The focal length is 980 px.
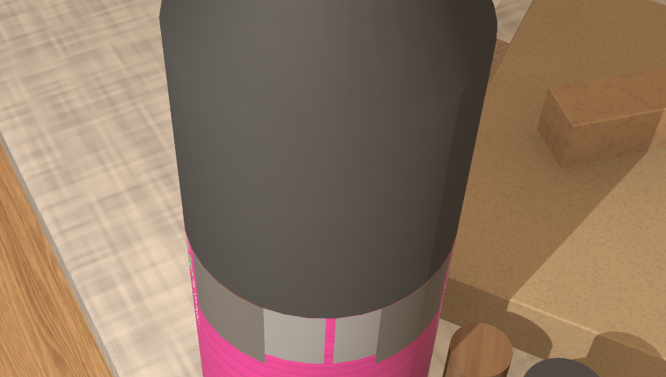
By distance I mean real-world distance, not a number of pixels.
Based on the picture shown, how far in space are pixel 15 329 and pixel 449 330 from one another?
86.5 centimetres

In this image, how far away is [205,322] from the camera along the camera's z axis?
1.061 ft

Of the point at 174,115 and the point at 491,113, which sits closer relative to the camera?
the point at 174,115

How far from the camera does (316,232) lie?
0.840 feet

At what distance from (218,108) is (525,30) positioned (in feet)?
0.99

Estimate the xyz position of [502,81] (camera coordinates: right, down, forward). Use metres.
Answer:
(0.082, -0.052, 0.475)

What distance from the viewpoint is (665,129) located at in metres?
0.44

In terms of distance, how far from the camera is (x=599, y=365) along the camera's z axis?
0.39m

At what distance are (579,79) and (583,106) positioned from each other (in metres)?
0.06

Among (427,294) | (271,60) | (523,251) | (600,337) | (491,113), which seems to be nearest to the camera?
(271,60)

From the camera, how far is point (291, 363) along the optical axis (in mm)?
305

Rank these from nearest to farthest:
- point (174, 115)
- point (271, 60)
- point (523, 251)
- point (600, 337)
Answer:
point (271, 60), point (174, 115), point (600, 337), point (523, 251)

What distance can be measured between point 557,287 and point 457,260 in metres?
0.04

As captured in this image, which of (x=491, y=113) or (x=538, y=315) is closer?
(x=538, y=315)

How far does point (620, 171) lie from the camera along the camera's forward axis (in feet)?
1.44

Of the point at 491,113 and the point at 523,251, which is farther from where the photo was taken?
the point at 491,113

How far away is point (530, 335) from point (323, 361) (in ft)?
0.42

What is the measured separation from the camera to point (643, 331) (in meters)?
0.38

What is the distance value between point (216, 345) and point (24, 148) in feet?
0.86

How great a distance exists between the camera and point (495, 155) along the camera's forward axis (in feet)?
1.45

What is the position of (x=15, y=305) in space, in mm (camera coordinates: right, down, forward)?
(-397, 147, 1226)

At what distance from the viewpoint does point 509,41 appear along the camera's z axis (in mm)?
613

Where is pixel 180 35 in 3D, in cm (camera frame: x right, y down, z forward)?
(-3.7, -3.7, 23.9)
